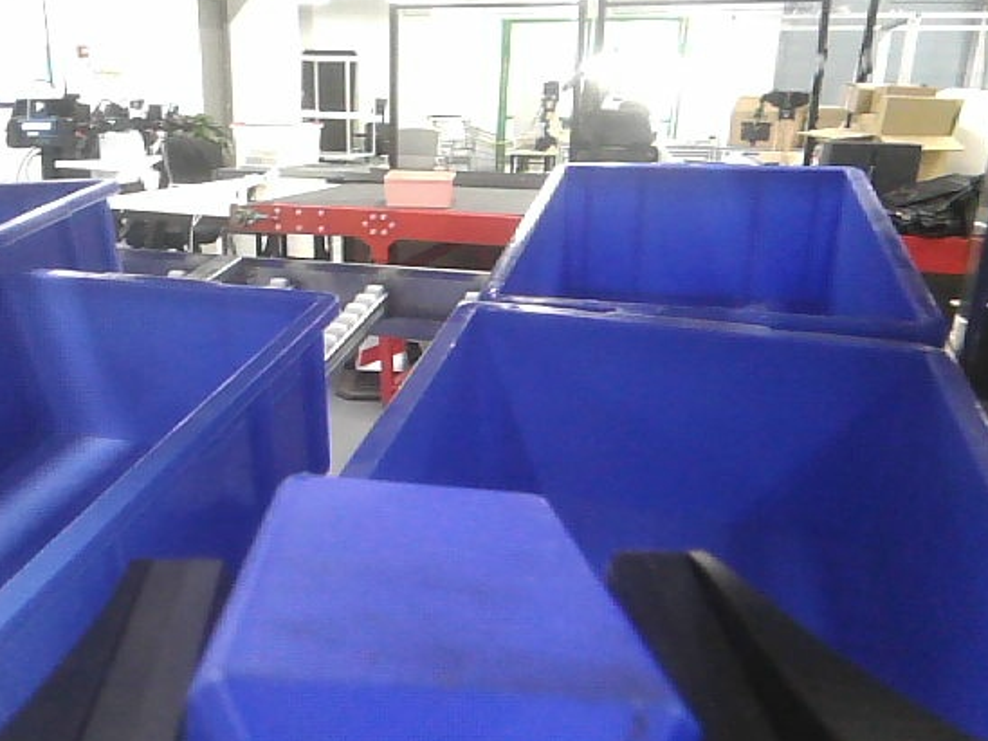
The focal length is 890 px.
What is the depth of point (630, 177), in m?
1.189
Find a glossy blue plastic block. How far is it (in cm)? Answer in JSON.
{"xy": [768, 246], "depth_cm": 116.1}
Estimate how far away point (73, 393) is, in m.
0.773
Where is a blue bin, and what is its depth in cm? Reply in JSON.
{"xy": [424, 669], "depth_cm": 7.5}
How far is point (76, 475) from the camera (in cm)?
71.1
